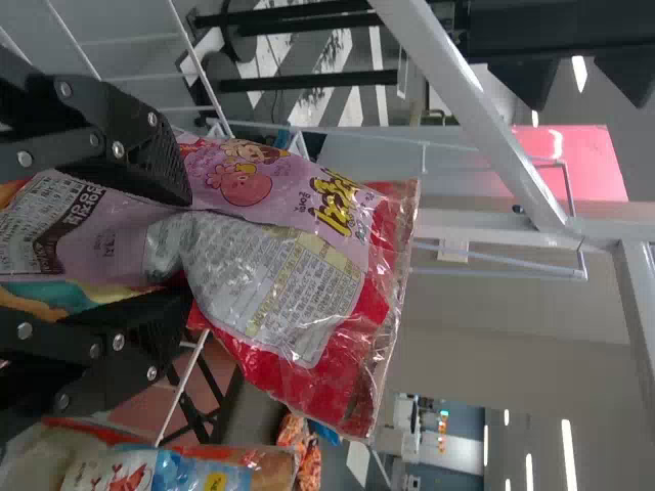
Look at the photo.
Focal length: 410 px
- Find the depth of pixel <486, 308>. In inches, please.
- 55.9 inches.
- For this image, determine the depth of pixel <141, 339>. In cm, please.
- 12.2 centimetres.
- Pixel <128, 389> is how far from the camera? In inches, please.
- 4.7 inches.
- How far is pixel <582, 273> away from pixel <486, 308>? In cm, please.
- 33.4 centimetres.
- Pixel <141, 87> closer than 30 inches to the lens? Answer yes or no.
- No.
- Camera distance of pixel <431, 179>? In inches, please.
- 73.1 inches.
